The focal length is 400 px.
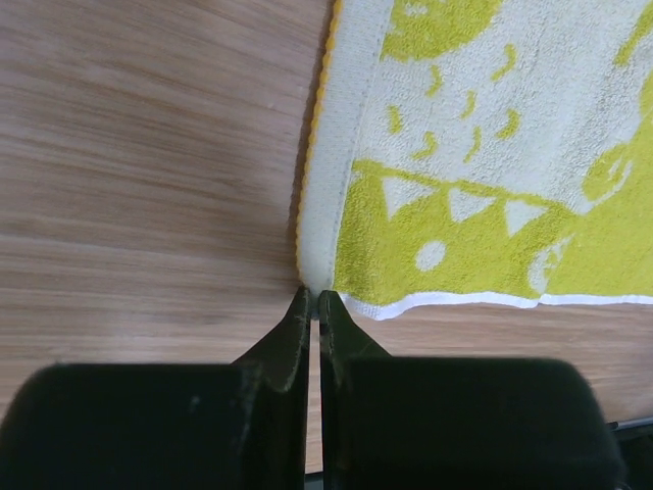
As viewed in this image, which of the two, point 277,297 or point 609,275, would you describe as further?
point 609,275

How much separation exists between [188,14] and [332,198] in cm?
6.4

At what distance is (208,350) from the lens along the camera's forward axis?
0.497 ft

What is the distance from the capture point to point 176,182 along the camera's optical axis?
0.370 ft

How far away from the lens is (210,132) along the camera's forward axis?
0.357 feet

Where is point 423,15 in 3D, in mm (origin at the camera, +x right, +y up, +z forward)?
(27, 65, 112)

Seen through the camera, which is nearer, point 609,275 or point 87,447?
point 87,447

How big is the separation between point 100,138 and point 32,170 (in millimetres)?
18

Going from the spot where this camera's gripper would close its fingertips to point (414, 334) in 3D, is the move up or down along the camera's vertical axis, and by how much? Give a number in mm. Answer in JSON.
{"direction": "down", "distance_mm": 24}

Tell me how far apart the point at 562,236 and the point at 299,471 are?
6.74 inches

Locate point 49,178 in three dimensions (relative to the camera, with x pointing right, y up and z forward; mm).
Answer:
(-71, 18, 101)

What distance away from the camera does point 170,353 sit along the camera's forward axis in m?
0.146

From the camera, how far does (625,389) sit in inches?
13.95

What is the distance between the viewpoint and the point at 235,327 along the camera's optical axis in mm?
150

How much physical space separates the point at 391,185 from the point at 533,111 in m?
0.060

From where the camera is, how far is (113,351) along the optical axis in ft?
0.447

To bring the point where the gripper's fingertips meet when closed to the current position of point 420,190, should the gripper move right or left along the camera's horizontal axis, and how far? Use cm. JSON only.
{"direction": "right", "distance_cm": 3.7}

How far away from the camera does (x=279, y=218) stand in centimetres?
13.2

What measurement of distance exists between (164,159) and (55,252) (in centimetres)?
4.1

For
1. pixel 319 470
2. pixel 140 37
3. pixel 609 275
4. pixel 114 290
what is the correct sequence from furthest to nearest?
pixel 609 275 > pixel 114 290 > pixel 140 37 > pixel 319 470

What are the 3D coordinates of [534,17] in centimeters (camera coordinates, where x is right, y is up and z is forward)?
(6.5, 7.2, 12.5)

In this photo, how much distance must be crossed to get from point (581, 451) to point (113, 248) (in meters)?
0.120

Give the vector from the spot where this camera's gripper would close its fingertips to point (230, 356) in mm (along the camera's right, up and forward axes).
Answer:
(-35, -25, 8)

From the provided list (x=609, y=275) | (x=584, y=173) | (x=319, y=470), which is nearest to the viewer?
(x=319, y=470)

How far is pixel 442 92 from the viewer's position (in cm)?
12.7

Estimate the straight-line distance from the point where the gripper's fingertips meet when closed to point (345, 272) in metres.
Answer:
0.013
